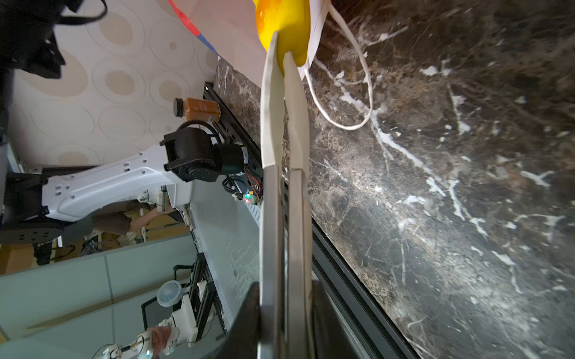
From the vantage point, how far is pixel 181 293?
2.026 m

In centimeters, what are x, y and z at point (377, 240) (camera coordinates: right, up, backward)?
(10.5, -6.9, -23.7)

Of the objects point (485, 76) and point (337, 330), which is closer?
point (337, 330)

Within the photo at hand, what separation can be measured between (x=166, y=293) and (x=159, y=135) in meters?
1.948

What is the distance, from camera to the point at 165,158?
0.352 metres

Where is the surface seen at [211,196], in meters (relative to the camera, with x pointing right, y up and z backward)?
(-0.241, -0.056, -0.637)

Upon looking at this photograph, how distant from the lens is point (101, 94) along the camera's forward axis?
49.5 cm

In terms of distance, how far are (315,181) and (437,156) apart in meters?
0.153

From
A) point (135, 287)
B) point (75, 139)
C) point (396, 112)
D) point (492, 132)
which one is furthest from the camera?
point (135, 287)

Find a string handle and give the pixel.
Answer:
(358, 93)

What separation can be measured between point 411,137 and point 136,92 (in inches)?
25.26

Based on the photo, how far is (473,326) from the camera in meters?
0.175

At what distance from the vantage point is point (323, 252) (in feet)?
0.985

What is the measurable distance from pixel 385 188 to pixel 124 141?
0.696 meters

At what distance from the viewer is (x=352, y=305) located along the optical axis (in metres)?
0.266

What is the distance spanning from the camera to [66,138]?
509 millimetres

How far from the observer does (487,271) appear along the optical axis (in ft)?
0.545

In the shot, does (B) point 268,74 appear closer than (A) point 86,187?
Yes
